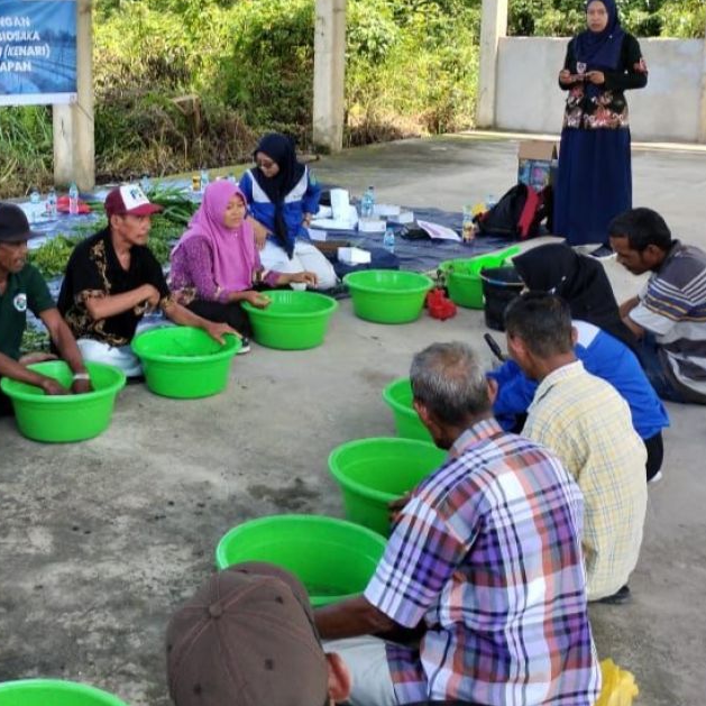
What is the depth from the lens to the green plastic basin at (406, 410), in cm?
393.9
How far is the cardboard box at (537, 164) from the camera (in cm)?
794.1
